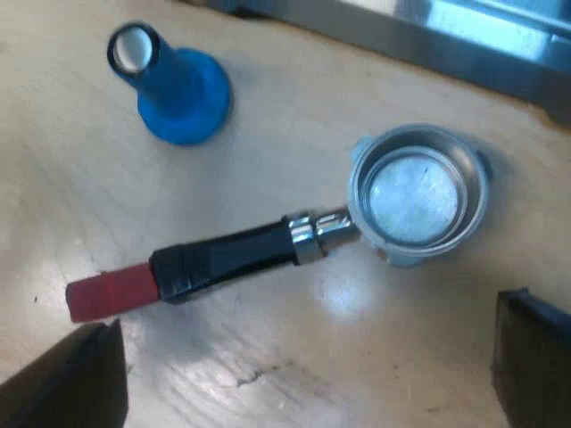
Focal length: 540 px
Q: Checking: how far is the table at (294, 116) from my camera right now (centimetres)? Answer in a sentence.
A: It's about 29.1 centimeters away.
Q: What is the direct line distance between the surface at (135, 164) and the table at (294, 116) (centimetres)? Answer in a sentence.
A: It's about 9.3 centimeters.
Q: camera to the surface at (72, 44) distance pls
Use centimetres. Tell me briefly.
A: 31.5 centimeters or so.
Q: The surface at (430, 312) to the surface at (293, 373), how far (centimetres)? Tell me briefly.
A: 7.6 centimeters
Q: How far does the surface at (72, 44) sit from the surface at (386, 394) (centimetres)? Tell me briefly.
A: approx 25.9 centimeters
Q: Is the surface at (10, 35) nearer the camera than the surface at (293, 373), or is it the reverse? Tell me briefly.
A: the surface at (293, 373)
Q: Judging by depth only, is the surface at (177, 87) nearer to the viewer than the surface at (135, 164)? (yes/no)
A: Yes
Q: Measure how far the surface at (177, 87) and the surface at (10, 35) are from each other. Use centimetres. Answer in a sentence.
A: The distance is about 13.8 centimeters.
